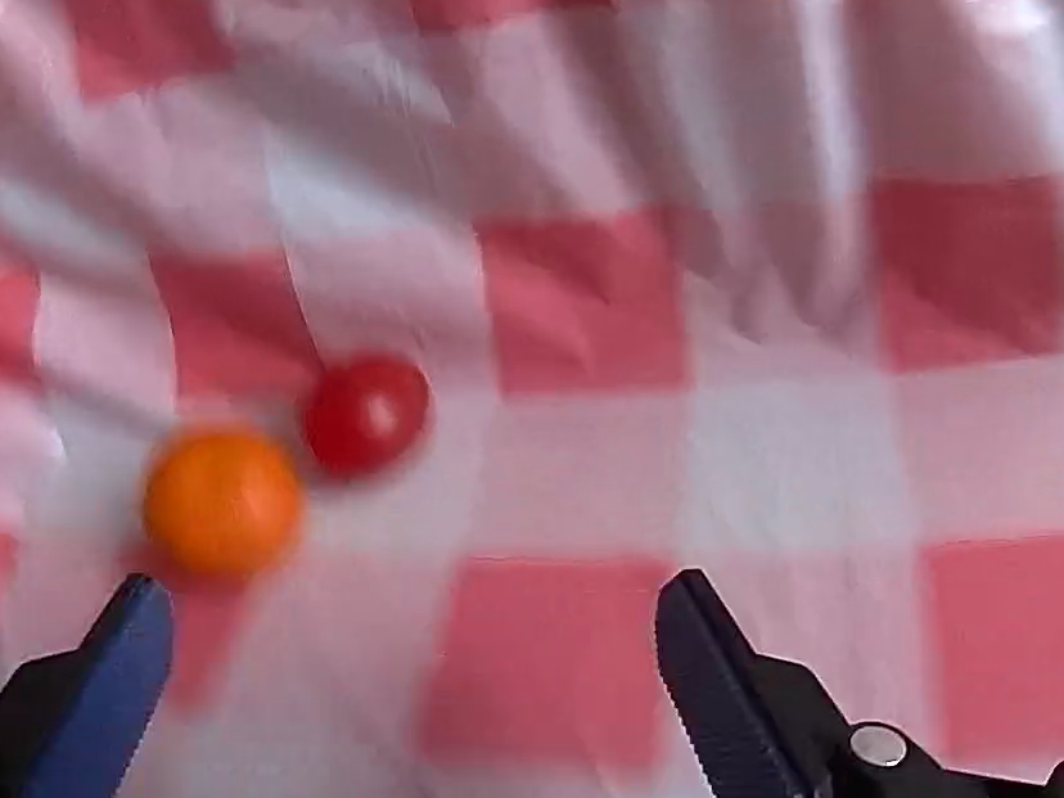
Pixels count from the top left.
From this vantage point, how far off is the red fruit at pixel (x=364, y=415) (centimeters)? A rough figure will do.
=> 22 cm
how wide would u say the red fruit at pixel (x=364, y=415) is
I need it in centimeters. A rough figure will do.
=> 4 cm
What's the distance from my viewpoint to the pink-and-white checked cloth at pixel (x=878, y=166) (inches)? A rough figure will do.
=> 7 in
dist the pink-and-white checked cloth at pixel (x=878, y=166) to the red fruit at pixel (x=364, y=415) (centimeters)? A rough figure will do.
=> 15 cm
